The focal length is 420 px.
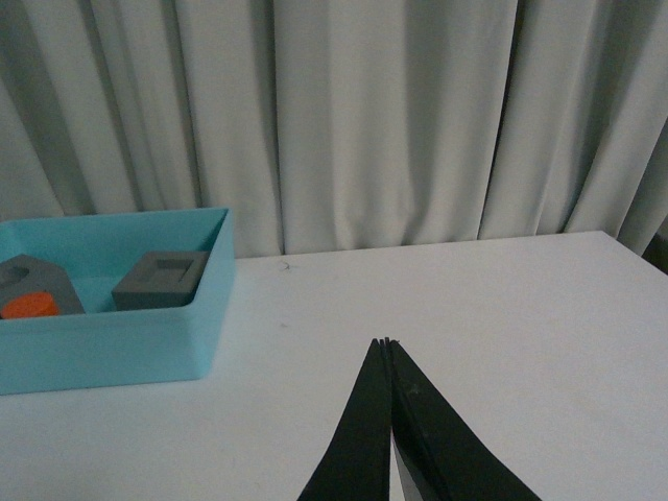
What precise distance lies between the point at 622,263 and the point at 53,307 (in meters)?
0.782

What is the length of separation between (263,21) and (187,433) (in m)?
0.476

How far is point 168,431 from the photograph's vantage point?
39.9cm

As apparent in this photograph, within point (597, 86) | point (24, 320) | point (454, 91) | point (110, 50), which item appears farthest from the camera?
point (597, 86)

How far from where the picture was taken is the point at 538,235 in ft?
2.374

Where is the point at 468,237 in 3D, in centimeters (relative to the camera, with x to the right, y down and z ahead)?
(22.5, -3.1, 70.0)

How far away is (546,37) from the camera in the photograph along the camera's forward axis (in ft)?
1.711

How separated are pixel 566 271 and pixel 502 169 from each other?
0.182 meters

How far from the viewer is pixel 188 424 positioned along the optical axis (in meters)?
0.406

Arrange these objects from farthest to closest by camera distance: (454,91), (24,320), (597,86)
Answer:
1. (597,86)
2. (454,91)
3. (24,320)

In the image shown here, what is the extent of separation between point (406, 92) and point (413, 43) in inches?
2.39

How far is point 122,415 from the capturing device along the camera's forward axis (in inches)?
16.38

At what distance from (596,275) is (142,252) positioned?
2.219ft

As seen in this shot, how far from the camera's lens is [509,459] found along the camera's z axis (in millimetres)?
367

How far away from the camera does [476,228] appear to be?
2.265 feet

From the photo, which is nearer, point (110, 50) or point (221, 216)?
point (110, 50)

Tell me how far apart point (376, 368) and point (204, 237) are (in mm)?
563

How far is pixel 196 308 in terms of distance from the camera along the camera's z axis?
0.402 metres

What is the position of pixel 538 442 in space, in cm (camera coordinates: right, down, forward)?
(18.8, 17.3, 38.1)

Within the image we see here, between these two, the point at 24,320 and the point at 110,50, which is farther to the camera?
the point at 110,50

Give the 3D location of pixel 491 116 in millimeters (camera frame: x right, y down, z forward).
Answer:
(216, -192, 571)

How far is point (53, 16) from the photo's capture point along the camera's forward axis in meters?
0.451

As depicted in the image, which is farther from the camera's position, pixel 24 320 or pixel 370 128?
pixel 370 128
